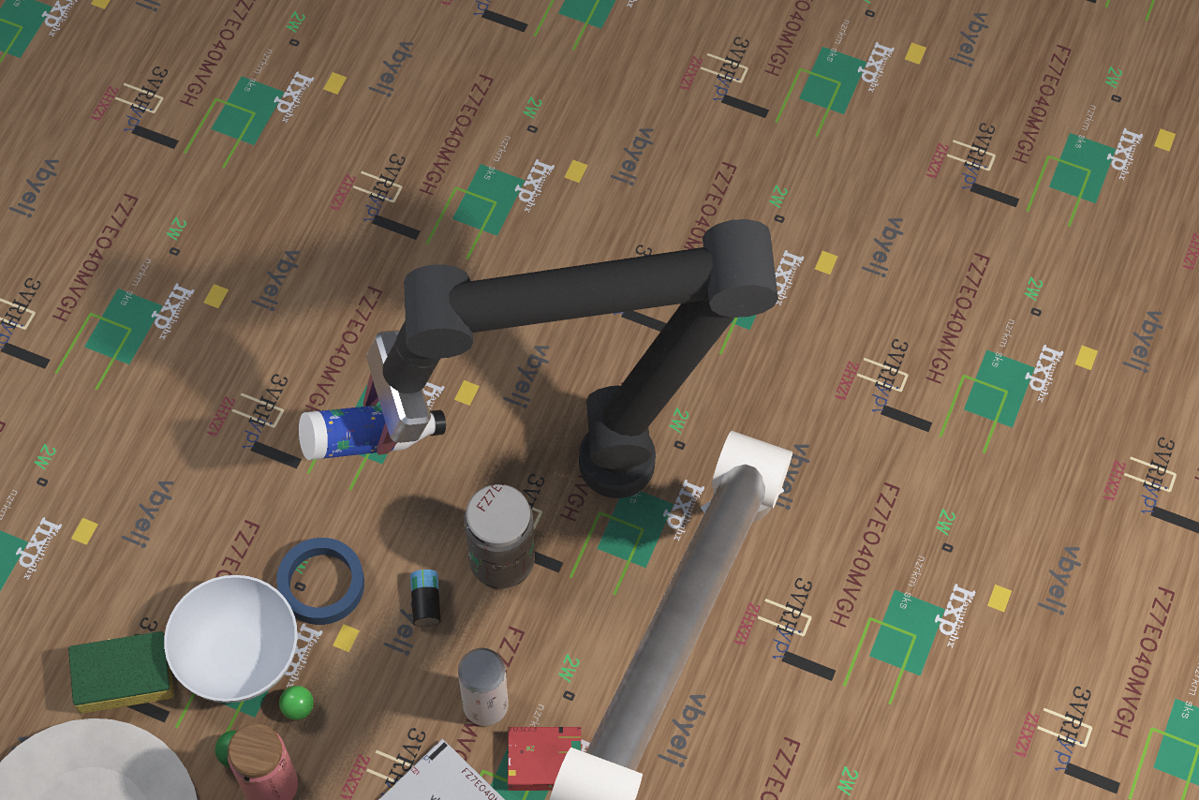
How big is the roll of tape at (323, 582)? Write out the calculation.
True span ≈ 10.9 cm
Edges: (299, 543), (345, 617)
Apparent span = sqrt((345 - 299)^2 + (617 - 543)^2) = 87 px
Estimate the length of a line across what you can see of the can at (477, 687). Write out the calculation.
True span ≈ 5.1 cm
Edges: (460, 689), (506, 685)
Apparent span = sqrt((506 - 460)^2 + (689 - 685)^2) = 46 px
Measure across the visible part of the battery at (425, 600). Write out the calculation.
True span ≈ 6.7 cm
Edges: (423, 569), (427, 625)
Apparent span = sqrt((427 - 423)^2 + (625 - 569)^2) = 56 px
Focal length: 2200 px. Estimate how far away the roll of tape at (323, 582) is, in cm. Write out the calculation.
Depth = focal length * true span / apparent span = 2200 * 10.9 / 87 = 275.6 cm
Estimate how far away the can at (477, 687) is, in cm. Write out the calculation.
Depth = focal length * true span / apparent span = 2200 * 5.1 / 46 = 243.9 cm
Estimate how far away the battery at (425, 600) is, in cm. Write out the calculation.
Depth = focal length * true span / apparent span = 2200 * 6.7 / 56 = 263.2 cm
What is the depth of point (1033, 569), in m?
2.67
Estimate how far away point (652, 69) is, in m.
2.97
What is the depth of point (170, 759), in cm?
254.3
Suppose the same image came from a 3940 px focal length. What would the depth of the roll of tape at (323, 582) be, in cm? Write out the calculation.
Depth = focal length * true span / apparent span = 3940 * 10.9 / 87 = 493.6 cm
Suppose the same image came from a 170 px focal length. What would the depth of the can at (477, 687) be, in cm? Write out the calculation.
Depth = focal length * true span / apparent span = 170 * 5.1 / 46 = 18.8 cm
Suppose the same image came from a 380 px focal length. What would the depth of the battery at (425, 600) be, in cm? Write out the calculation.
Depth = focal length * true span / apparent span = 380 * 6.7 / 56 = 45.5 cm
